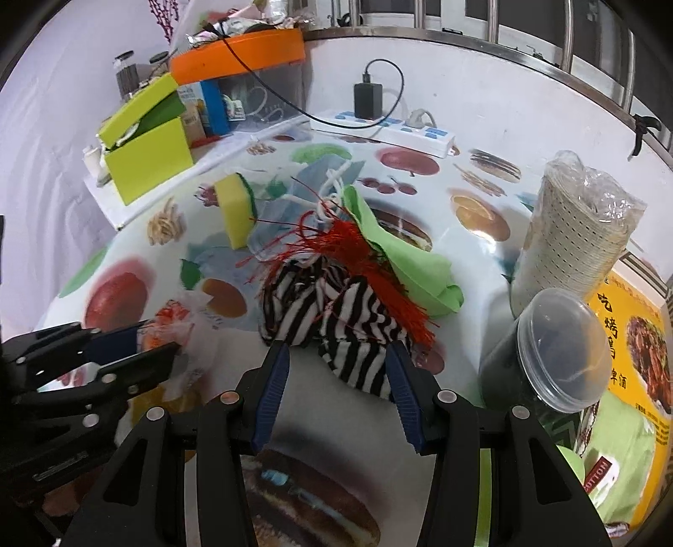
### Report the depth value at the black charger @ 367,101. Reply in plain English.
That's 13.9 inches.

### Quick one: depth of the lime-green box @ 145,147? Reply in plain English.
11.0 inches or so.

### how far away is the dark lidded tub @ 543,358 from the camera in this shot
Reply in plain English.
Estimated at 3.3 inches.

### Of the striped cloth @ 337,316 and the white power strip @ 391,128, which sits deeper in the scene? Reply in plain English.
The white power strip, it's more distant.

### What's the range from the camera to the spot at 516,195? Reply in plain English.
10.9 inches or so.

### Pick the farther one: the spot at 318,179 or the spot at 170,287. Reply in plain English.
Probably the spot at 170,287.

